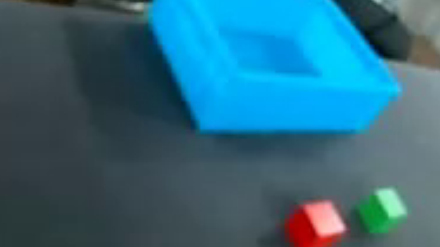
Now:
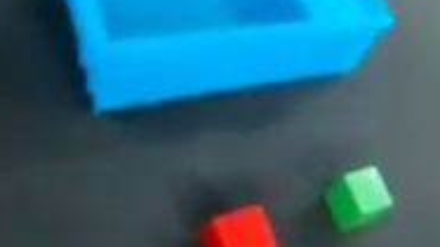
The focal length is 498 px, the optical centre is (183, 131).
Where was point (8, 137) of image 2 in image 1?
[136, 135]
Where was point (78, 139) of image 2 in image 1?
[189, 145]
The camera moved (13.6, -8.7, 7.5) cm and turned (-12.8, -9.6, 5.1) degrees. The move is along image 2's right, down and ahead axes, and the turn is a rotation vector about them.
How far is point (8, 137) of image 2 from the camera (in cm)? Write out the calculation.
Same point in image 1: (136, 135)
Lens distortion: too large to triangulate
Depth ≈ 30.4 cm
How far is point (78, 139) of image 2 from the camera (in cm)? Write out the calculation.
Same point in image 1: (189, 145)
Lens distortion: small
Corrected for the turn = (189, 145) rotated by (12.8, 9.6, -5.1) degrees = (271, 27)
Disparity in x = 271 − 78 = 193 px
Pixels from centre = 271 − 183 = 88 px
Depth = (focal length × move right − pixels from centre × move ahead) / disparity = (498 × 13.6 − 88 × 7.5) / 193 = (6772.8 − 660) / 193 = 6112.8 / 193 = 31.7 cm
